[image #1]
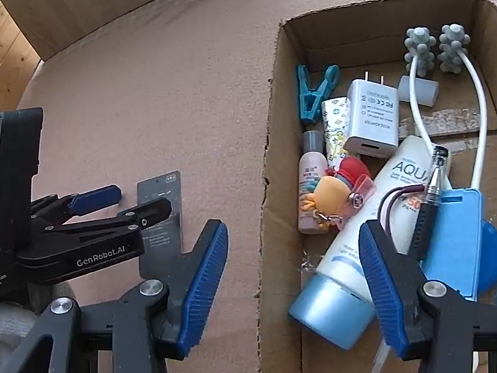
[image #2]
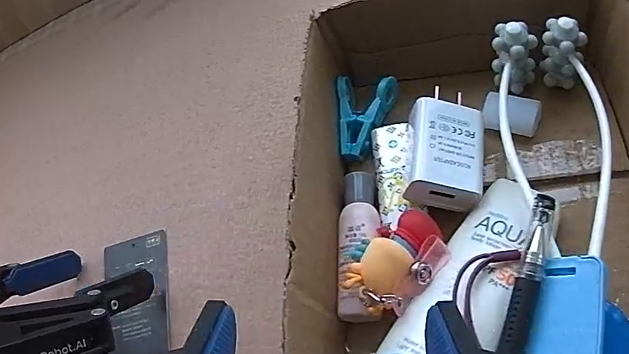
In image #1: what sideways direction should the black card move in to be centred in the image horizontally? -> Right
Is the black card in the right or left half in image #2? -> Left
